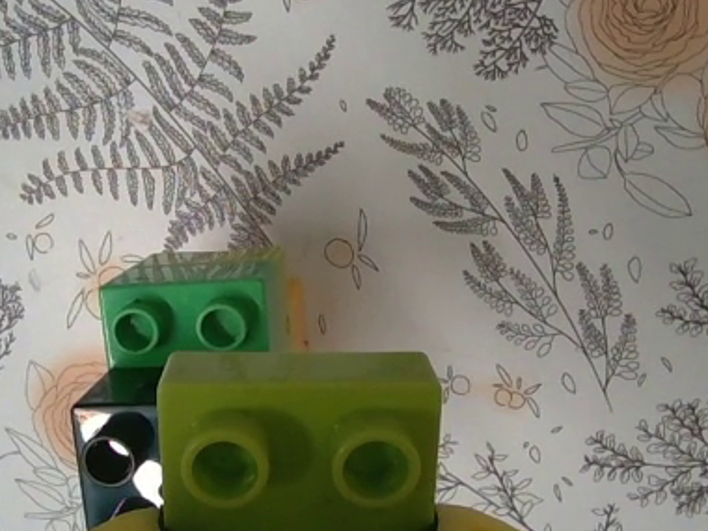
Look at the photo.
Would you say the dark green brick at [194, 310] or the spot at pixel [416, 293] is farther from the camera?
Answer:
It would be the spot at pixel [416, 293].
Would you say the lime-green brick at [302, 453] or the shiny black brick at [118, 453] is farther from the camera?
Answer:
It would be the shiny black brick.
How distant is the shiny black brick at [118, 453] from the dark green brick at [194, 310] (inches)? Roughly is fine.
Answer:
My estimate is 1 in.
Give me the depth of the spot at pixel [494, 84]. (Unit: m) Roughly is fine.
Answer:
It's 0.20 m away.
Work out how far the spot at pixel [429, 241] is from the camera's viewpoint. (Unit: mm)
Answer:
Looks like 207 mm.
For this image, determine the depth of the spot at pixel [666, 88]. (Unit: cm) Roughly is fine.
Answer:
The depth is 20 cm.
